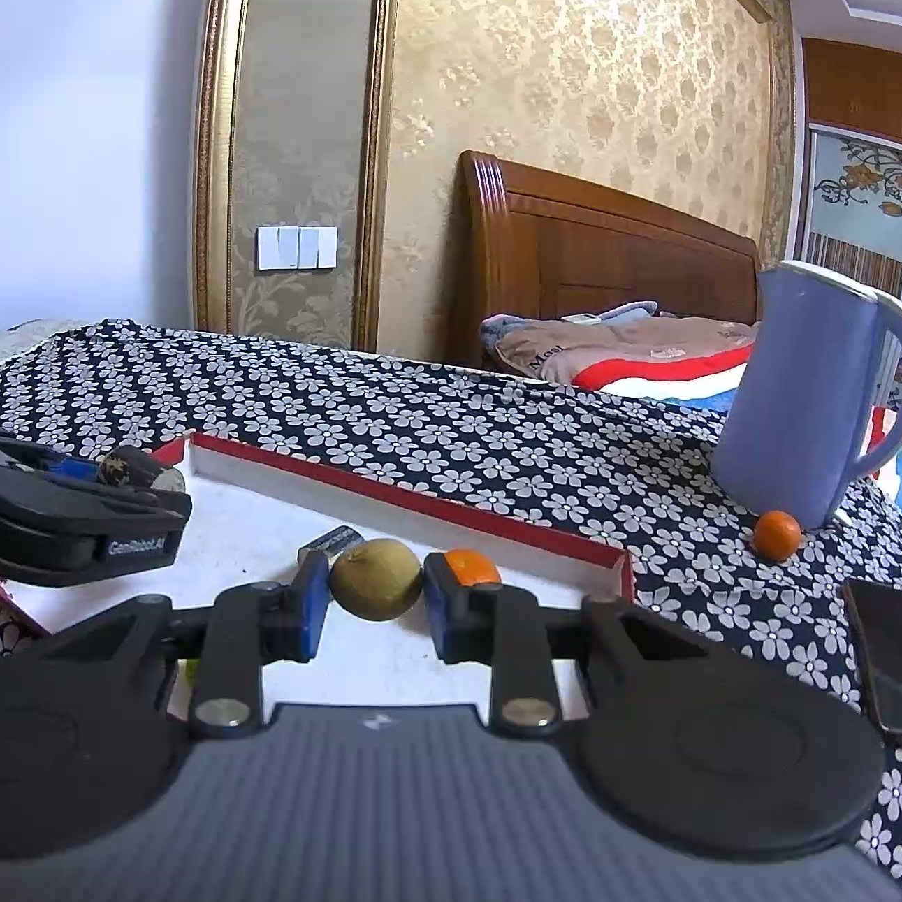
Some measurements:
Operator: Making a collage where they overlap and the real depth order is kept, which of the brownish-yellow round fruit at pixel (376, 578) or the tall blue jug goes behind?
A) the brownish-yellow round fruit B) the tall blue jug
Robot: B
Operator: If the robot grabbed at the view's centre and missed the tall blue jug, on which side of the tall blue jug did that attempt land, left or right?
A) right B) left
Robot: B
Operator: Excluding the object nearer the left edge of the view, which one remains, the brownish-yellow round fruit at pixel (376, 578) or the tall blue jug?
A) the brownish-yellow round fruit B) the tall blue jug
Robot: B
